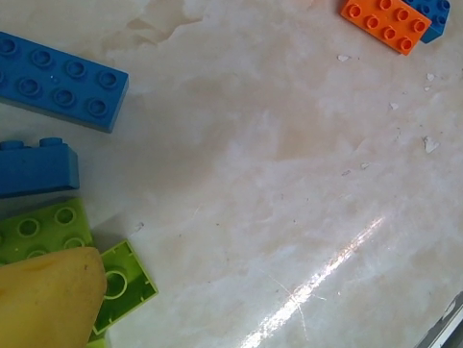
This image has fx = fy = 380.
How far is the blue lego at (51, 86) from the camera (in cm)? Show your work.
Real size ≈ 3.2 cm
Opposite edges: (43, 112), (63, 52)
Apparent size = √((63 − 43)² + (112 − 52)²) = 63 px
Depth = focal length × real size ÷ apparent size = 380 × 3.2 ÷ 63 = 19.3 cm
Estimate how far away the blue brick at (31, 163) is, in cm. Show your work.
Real size ≈ 2.1 cm
Opposite edges: (30, 147), (34, 193)
Apparent size = √((34 − 30)² + (193 − 147)²) = 46 px
Depth = focal length × real size ÷ apparent size = 380 × 2.1 ÷ 46 = 17.3 cm
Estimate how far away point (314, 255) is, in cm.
24.4
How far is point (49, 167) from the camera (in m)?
0.172
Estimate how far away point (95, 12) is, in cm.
22.3
